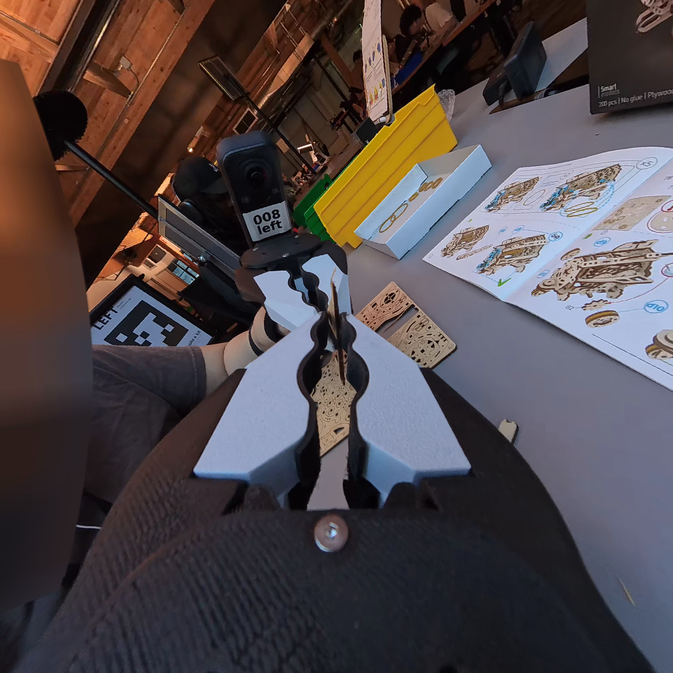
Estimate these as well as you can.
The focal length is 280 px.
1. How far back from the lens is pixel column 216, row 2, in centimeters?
363.8 centimeters
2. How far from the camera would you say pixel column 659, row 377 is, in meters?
0.127 meters
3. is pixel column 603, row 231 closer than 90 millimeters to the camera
No
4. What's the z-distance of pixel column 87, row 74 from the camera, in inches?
121.5 inches
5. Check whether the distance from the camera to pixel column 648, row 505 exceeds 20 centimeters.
No
